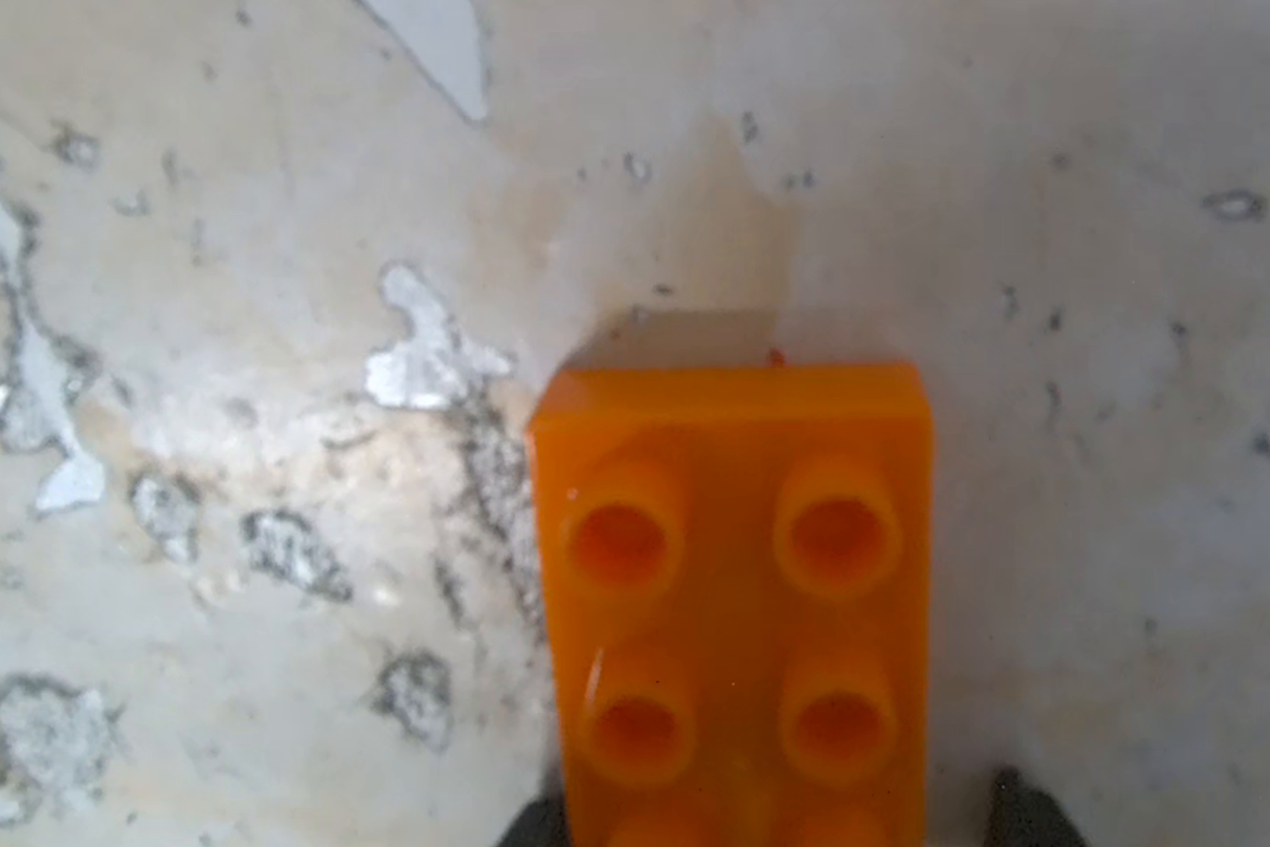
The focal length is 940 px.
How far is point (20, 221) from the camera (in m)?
0.075
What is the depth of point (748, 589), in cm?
7.4
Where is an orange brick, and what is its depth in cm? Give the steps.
Position in the image: (730, 493)
Edge pixels: (563, 728), (924, 719)
Size in pixels = sqrt((924 - 563)^2 + (728 - 719)^2) = 361 px
Physical size: about 3.0 cm
Distance = focal length * physical size / size in pixels = 940 * 3.0 / 361 = 7.8 cm
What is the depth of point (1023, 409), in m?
0.078
